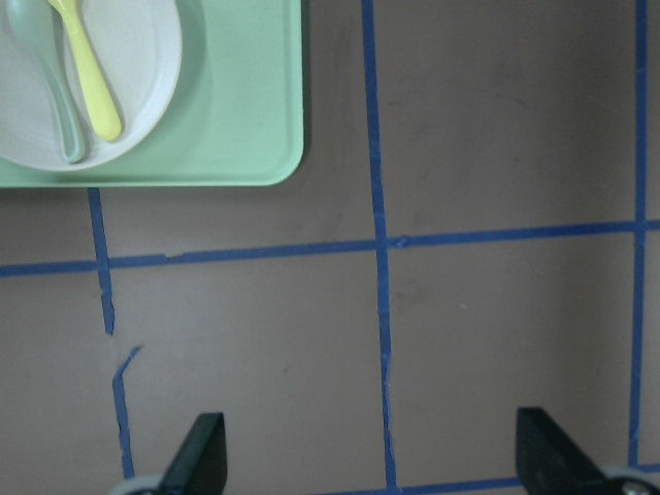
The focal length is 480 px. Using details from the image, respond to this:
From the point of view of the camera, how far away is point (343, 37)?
0.401m

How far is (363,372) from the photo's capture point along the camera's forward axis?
44.8 cm

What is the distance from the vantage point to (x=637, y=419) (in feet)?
1.540

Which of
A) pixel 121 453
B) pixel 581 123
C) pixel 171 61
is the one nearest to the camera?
pixel 171 61

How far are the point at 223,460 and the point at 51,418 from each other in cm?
38.4

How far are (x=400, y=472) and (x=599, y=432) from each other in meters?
0.200

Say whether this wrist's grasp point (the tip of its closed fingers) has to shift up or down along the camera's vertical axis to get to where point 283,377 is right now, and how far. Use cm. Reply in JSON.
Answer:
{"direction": "down", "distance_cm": 6.2}

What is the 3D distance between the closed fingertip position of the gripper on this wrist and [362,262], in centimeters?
27.5

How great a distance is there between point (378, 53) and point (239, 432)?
0.365 meters

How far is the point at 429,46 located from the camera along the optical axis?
405mm

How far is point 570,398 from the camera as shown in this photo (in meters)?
0.462

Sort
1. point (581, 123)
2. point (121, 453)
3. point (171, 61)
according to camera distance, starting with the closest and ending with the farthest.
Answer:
point (171, 61), point (581, 123), point (121, 453)

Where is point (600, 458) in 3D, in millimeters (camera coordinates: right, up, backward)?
(268, -208, -474)

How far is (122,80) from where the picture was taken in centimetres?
39.6

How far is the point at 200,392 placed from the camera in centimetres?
44.3

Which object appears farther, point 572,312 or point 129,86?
point 572,312

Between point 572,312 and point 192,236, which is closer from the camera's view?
point 192,236

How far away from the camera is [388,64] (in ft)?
1.331

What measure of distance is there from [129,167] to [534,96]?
0.354 metres

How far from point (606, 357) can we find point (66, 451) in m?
0.519

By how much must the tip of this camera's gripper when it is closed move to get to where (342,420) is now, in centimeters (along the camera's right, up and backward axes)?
(-0.1, -10.5, -29.4)

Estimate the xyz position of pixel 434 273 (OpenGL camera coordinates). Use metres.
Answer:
(0.094, -0.022, -0.436)

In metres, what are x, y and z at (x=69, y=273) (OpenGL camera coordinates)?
(-0.230, -0.022, -0.420)

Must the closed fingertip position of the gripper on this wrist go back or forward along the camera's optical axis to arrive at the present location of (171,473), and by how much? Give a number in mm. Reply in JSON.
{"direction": "back", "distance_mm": 48}

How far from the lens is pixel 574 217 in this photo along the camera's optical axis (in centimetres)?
43.4

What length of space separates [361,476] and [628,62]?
1.478ft
